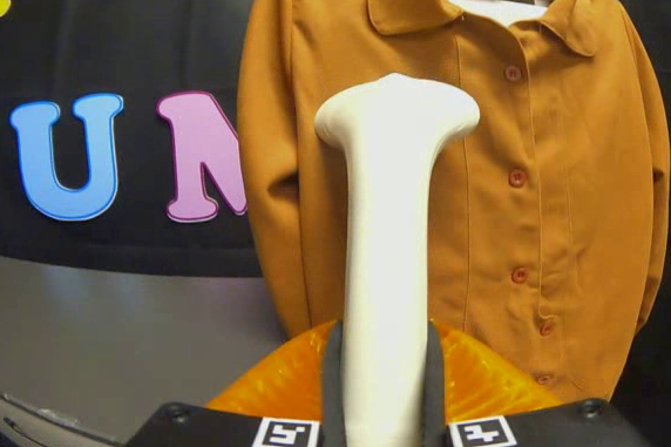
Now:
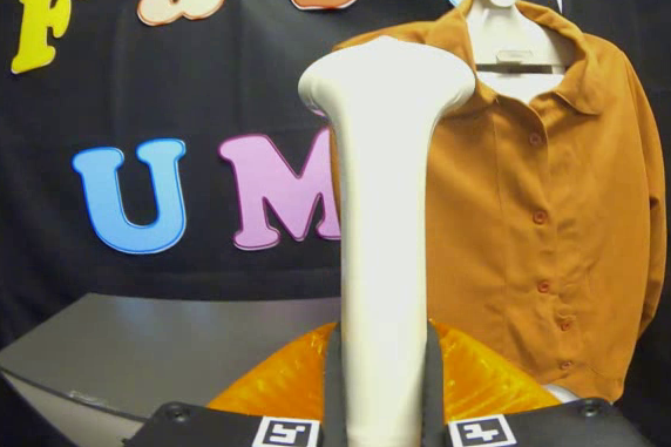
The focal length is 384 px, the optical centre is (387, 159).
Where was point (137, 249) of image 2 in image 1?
[66, 215]
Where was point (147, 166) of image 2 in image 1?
[82, 122]
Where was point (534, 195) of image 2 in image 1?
[510, 147]
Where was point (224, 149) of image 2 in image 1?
[163, 107]
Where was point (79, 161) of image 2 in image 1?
[16, 116]
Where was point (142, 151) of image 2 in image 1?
[79, 107]
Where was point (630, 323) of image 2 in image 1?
[625, 329]
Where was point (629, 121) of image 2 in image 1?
[628, 74]
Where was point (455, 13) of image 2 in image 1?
out of view
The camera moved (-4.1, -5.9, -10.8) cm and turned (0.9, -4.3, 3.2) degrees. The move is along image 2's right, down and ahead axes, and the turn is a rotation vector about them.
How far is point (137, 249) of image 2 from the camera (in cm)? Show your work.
Match in image 1: (66, 215)
Lens distortion: too large to triangulate
Depth ≈ 78.2 cm
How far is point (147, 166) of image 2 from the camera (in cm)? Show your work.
Match in image 1: (82, 122)
Lens distortion: too large to triangulate
Depth ≈ 79.2 cm
